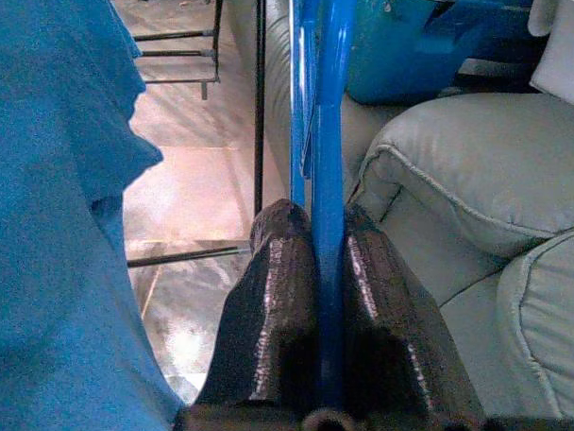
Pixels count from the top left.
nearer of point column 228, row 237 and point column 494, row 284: Point column 494, row 284.
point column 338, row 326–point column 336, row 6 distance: 57 millimetres.
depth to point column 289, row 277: 65 millimetres.
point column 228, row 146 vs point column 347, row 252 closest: Point column 347, row 252.
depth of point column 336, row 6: 67 millimetres.
